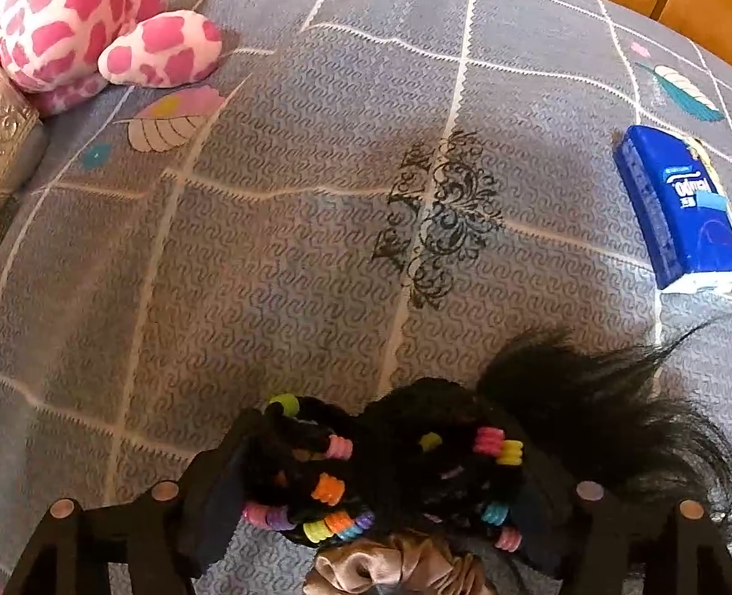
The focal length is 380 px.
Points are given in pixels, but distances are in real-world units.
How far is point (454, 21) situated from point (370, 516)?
245 millimetres

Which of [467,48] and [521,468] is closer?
[521,468]

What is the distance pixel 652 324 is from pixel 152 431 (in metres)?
0.194

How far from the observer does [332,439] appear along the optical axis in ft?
0.294

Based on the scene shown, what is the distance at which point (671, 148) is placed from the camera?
0.393ft

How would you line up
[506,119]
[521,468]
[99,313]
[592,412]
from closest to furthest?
[521,468], [592,412], [99,313], [506,119]

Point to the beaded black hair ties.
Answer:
(322, 474)

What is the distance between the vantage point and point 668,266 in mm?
117

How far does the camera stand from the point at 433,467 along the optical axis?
0.087 meters

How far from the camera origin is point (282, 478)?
0.278ft

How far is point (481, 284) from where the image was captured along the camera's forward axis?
129 millimetres

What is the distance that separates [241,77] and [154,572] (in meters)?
0.210

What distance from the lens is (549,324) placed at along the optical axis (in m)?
0.123

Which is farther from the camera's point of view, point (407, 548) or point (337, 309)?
point (337, 309)

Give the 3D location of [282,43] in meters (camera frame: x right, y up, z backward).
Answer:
(-0.048, 0.144, -0.180)

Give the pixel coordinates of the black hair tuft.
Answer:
(602, 412)

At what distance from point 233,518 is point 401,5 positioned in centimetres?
26.5

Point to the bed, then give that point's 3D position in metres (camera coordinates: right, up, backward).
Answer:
[272, 225], at (-0.035, 0.027, -0.139)

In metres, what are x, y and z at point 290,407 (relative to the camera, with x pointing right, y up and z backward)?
(-0.020, -0.030, -0.099)

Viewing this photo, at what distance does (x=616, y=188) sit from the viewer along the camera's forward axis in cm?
14.0
